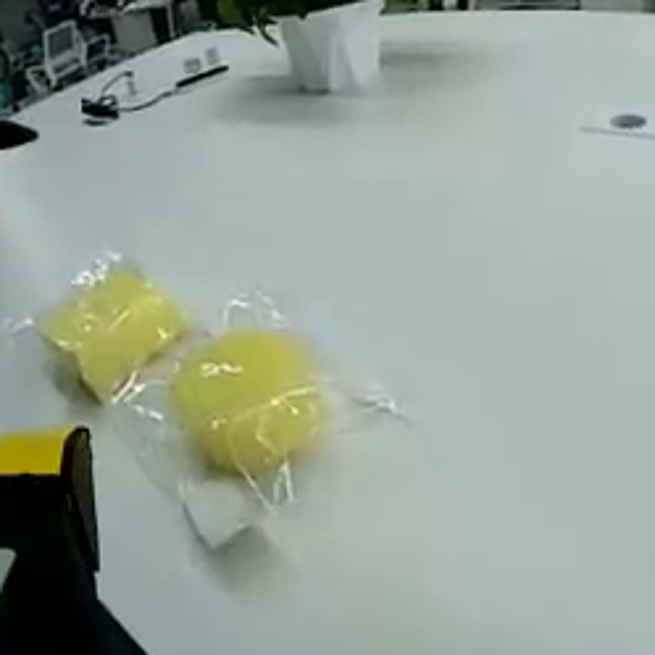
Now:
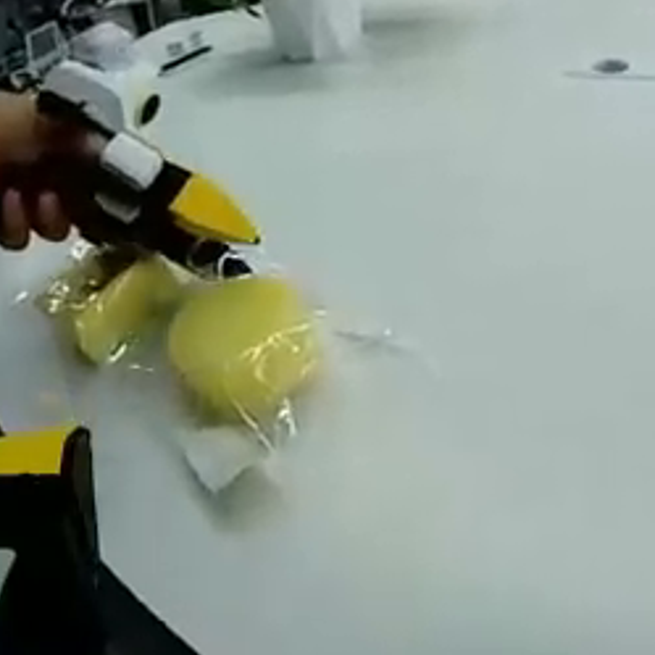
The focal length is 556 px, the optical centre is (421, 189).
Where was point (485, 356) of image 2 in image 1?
[487, 427]
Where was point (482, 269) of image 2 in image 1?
[490, 335]
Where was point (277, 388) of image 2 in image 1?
[278, 450]
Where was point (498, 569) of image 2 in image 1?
[487, 640]
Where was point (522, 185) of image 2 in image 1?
[534, 246]
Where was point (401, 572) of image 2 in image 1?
[393, 636]
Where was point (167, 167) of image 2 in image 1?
moved
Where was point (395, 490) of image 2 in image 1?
[392, 557]
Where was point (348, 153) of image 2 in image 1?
[360, 197]
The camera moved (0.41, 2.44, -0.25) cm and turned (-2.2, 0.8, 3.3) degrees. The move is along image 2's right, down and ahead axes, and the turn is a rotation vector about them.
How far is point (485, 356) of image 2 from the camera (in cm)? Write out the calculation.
In image 1: (487, 427)
Lens distortion: too large to triangulate
Estimated depth ≈ 26.6 cm
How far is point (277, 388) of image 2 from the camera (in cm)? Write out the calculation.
In image 1: (278, 450)
Lens distortion: too large to triangulate
Estimated depth ≈ 24.4 cm
